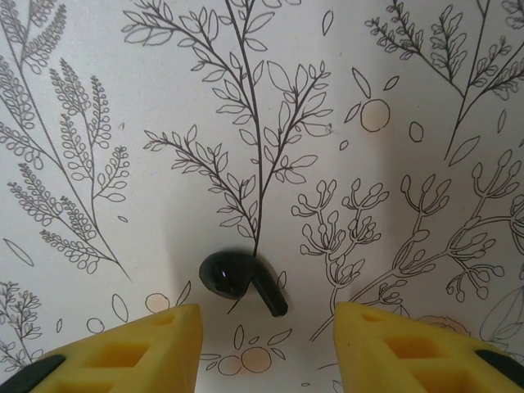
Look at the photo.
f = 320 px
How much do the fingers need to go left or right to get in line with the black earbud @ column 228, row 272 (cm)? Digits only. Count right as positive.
-1.2
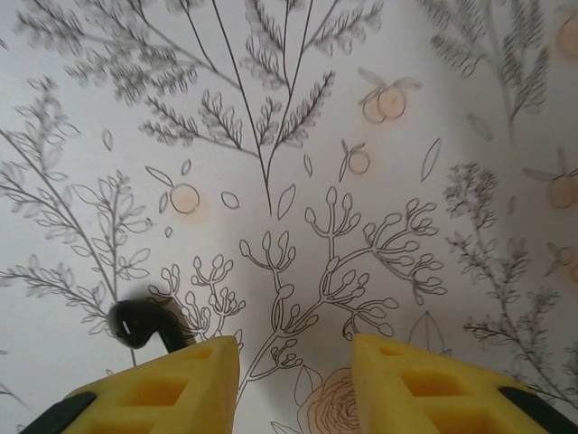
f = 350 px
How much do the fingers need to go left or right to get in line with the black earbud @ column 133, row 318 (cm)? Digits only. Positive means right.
-5.0
